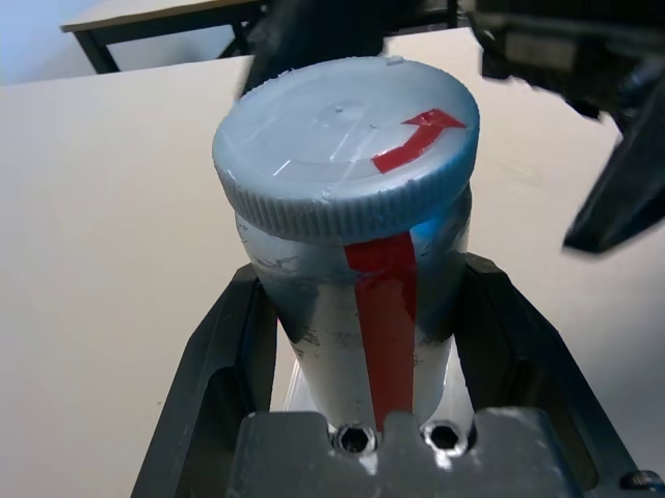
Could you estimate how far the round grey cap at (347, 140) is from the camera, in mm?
around 85 mm
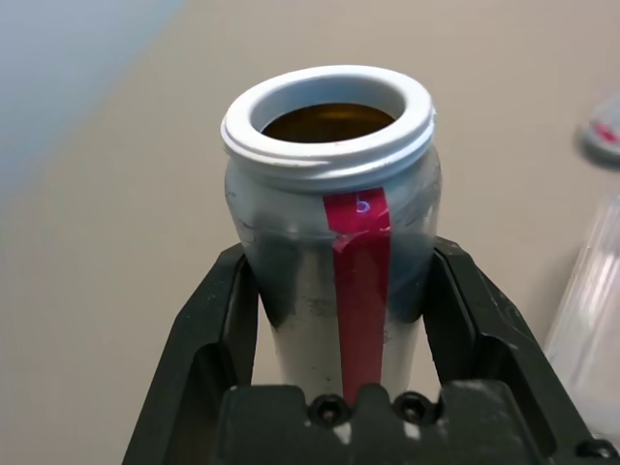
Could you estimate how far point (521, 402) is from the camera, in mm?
around 68 mm
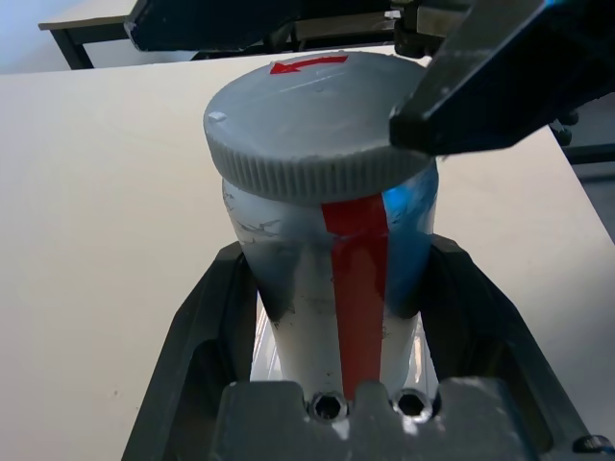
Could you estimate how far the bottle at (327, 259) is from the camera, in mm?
around 89 mm
